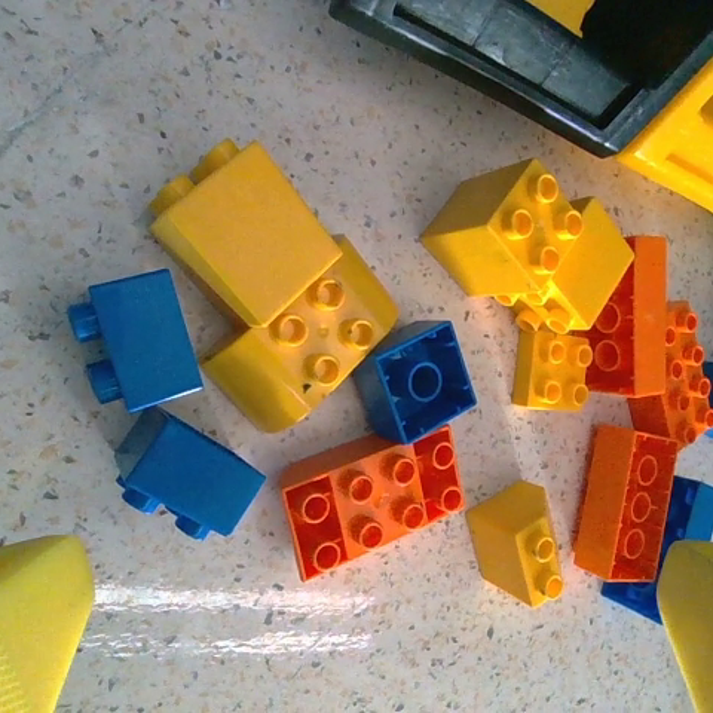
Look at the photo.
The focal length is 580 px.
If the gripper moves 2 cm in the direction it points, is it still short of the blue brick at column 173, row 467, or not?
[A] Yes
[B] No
A
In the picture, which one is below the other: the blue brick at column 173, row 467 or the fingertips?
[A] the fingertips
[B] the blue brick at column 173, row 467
A
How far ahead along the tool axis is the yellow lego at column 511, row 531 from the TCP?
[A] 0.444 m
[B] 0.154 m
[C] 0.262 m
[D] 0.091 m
D
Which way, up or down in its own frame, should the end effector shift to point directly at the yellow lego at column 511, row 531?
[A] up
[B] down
B
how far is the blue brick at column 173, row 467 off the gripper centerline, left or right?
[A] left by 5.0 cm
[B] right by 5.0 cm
A
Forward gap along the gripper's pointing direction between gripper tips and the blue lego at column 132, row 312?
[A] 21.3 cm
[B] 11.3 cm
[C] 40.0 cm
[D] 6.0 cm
D
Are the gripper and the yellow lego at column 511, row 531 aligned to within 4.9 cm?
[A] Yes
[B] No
B
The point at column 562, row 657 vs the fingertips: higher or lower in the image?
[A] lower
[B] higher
A
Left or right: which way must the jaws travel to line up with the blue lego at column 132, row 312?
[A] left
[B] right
A
